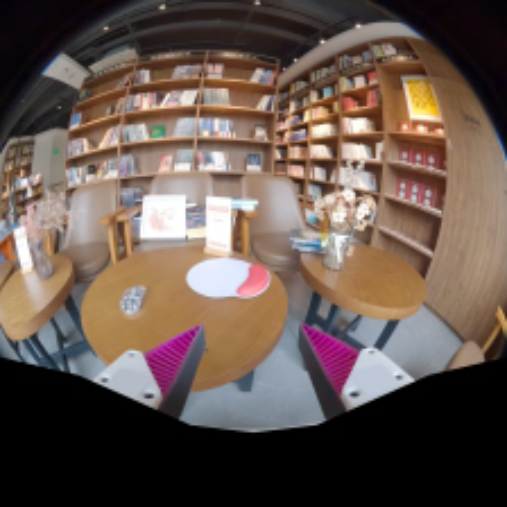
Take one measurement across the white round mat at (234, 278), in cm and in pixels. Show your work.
Real size: about 25.2 cm
Edge pixels: (186, 278), (270, 278)
Apparent size = 270 - 186 = 84 px
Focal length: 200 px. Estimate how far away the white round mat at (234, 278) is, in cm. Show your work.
Distance = focal length * real size / apparent size = 200 * 25.2 / 84 = 60.0 cm
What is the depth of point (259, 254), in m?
1.087
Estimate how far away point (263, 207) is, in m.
1.406
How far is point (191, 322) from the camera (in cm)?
40.7
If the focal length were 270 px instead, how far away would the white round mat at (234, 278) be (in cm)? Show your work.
Distance = focal length * real size / apparent size = 270 * 25.2 / 84 = 81.0 cm
